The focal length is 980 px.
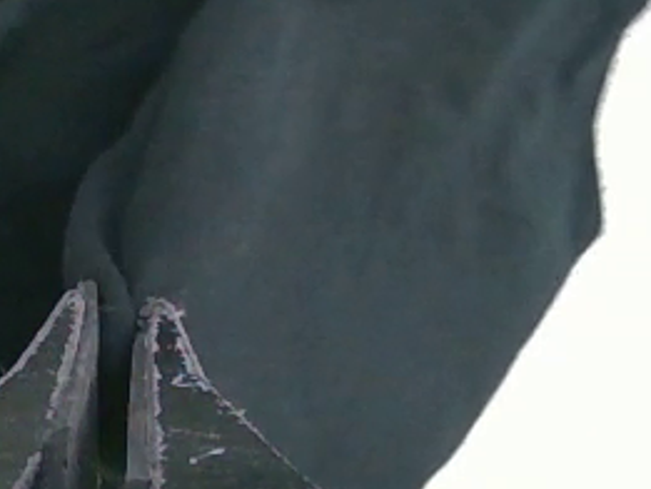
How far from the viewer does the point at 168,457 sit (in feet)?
0.282

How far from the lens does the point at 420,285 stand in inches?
11.90

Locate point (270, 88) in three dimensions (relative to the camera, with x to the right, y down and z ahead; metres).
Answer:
(-0.014, -0.037, 0.235)

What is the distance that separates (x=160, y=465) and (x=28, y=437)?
0.046ft

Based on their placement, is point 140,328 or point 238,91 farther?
point 238,91

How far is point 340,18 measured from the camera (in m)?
0.254

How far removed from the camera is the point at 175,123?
21.8 centimetres

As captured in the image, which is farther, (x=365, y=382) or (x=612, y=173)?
(x=612, y=173)

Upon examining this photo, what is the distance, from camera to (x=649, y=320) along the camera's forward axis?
54.7 centimetres

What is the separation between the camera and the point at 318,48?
24.9cm

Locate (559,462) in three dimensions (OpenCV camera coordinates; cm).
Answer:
(10.7, 10.2, 48.4)

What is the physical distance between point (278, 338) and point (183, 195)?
0.214 feet

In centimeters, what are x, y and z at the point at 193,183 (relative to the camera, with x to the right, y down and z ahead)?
(-3.0, -1.4, 22.0)

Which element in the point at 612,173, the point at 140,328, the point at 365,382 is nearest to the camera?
the point at 140,328

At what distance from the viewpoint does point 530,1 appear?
0.286 meters

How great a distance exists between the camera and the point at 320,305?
278 millimetres

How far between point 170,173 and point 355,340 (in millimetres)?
97

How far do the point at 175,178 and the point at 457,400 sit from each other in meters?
0.147

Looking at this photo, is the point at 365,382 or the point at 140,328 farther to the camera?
the point at 365,382

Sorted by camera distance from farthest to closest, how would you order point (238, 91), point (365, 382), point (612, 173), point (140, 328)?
point (612, 173) > point (365, 382) > point (238, 91) > point (140, 328)

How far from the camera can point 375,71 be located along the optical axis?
0.268 m

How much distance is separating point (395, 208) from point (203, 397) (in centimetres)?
19.1

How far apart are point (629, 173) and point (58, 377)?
0.454 meters
